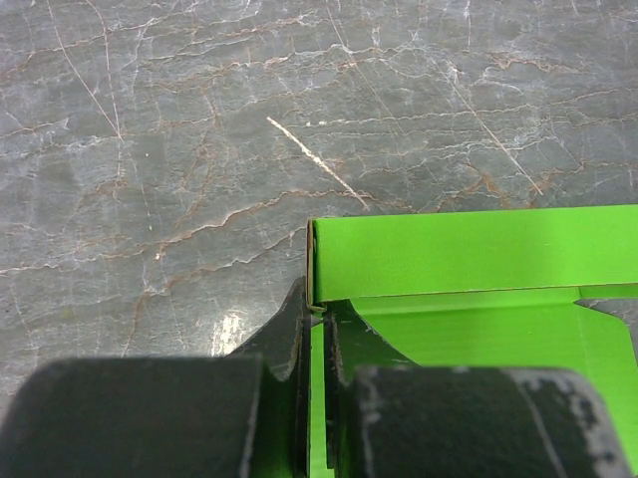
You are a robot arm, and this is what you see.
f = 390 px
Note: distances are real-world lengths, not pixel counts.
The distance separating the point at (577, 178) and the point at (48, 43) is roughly 0.285 m.
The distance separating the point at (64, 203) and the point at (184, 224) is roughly 0.060 m.
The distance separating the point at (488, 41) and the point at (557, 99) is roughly 0.049 m.
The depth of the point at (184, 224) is 0.186 m.
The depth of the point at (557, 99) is 0.208 m.
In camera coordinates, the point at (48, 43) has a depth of 0.204 m.
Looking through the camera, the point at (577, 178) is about 0.199 m away.
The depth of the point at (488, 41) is 0.214 m.
